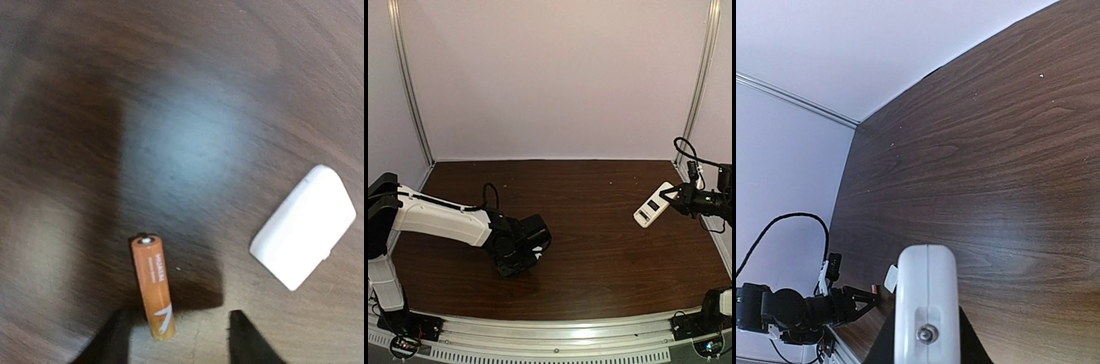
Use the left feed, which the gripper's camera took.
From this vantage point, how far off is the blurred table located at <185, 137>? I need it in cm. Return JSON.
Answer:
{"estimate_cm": 8.9}
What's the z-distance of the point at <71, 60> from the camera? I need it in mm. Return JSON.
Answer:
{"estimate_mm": 78}
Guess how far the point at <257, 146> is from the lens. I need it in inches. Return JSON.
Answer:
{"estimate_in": 3.7}
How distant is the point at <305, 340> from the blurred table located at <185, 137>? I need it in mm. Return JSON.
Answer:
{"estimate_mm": 132}
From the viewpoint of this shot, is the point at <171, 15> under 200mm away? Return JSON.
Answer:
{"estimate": true}
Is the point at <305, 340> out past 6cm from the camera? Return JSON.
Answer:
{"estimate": true}
